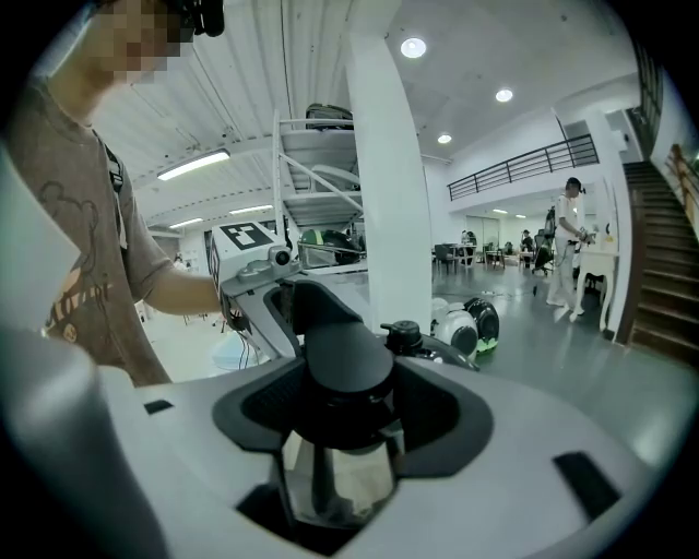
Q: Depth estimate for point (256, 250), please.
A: 169 mm.
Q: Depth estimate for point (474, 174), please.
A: 4627 mm.
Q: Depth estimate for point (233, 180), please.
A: 2824 mm.
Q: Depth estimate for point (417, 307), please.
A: 746 mm.
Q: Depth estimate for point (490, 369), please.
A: 758 mm.
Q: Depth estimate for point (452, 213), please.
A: 5683 mm.
